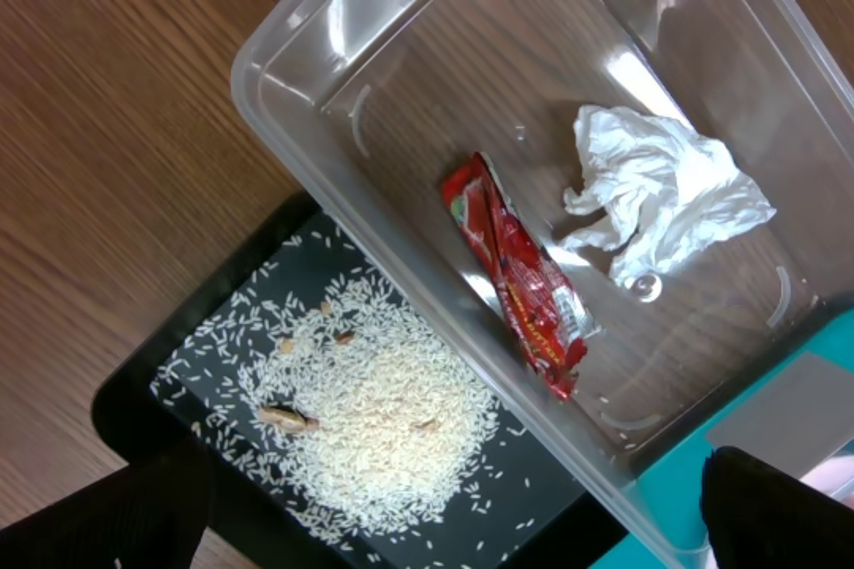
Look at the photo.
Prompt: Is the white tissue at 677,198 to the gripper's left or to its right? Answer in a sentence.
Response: To reach the white tissue at 677,198, the hand has to go right.

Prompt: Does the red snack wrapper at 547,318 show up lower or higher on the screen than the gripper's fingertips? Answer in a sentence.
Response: In the 2D image, the red snack wrapper at 547,318 appears higher than the gripper's fingertips.

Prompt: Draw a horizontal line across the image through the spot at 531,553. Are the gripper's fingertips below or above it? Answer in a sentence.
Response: The gripper's fingertips appear above the spot at 531,553 in the image.

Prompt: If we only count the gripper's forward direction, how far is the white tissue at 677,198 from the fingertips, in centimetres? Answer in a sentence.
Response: Depth-wise, along the approach, the white tissue at 677,198 lies in front of the fingers by 16.9 centimetres.

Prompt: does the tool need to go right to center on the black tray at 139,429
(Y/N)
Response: N

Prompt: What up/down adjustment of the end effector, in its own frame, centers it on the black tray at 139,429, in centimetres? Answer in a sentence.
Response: For the arm to point straight at the black tray at 139,429, its up/down shift in gripper coordinates is 13.2 centimetres down.

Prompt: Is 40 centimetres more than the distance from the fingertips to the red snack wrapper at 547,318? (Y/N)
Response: Y

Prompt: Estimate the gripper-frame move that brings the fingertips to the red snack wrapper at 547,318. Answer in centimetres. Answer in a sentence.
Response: The TCP reaches the red snack wrapper at 547,318 after a tool-frame translation of 4.8 centimetres to the right, 6.9 centimetres down and 17.6 centimetres forward.

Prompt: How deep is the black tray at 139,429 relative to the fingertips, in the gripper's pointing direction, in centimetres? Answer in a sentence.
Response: Moving straight along its axis, the tool tip reaches the level of the black tray at 139,429 after 15.7 centimetres.

